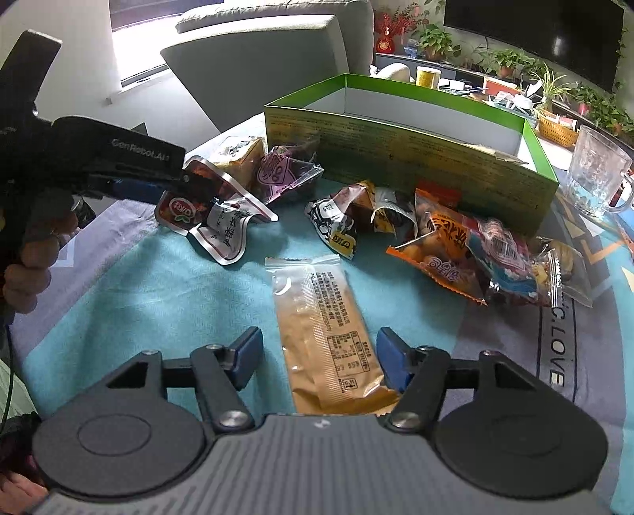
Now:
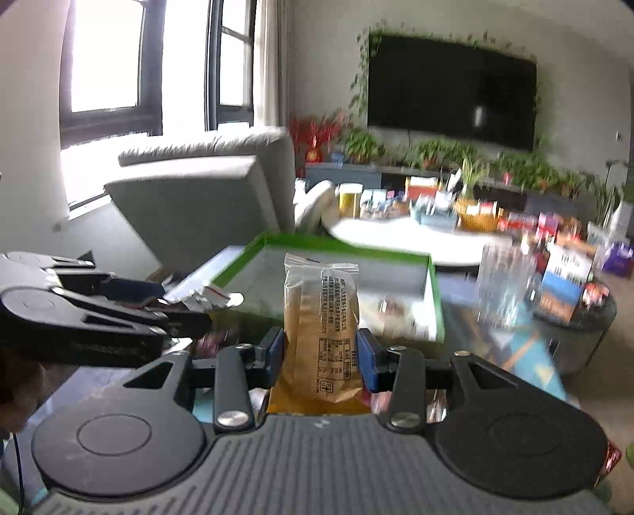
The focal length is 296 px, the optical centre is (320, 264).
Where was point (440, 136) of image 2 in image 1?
[519, 49]
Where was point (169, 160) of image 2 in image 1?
[234, 21]
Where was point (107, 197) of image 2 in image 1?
[165, 70]
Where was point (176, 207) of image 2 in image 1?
[240, 65]
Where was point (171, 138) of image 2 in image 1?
[237, 2]
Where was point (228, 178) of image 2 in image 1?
[303, 29]
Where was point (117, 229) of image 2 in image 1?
[174, 103]
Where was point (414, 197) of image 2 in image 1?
[493, 94]
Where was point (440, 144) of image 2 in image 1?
[519, 56]
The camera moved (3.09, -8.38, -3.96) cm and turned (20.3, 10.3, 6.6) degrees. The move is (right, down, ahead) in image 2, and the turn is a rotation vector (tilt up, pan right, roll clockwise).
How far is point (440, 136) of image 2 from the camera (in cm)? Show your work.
In image 1: (519, 49)
Lens distortion: too large to triangulate
Estimated depth ~ 223.4 cm
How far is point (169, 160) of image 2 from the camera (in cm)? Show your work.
In image 1: (234, 21)
Lens distortion: too large to triangulate
Estimated depth ~ 69.9 cm
